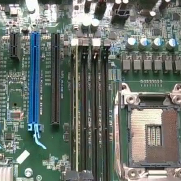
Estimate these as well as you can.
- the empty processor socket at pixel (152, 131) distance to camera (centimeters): 22.5
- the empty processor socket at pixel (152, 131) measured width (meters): 0.048
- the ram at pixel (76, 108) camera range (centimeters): 22.6
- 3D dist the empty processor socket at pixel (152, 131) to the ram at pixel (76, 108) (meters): 0.077
